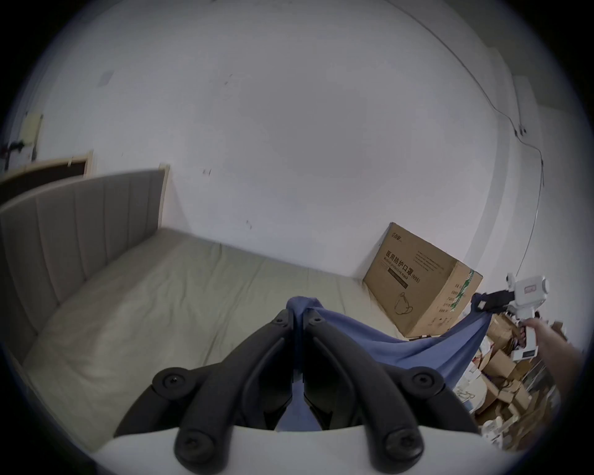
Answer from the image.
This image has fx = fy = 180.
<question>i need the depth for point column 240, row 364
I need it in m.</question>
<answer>0.056 m</answer>
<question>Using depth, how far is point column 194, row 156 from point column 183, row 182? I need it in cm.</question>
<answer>16.7 cm</answer>
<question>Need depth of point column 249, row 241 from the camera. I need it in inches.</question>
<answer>42.0 in</answer>
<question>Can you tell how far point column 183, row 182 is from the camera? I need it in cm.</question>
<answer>87.6 cm</answer>
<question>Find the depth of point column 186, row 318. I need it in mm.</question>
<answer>465 mm</answer>
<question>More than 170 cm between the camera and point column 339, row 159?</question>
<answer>No</answer>
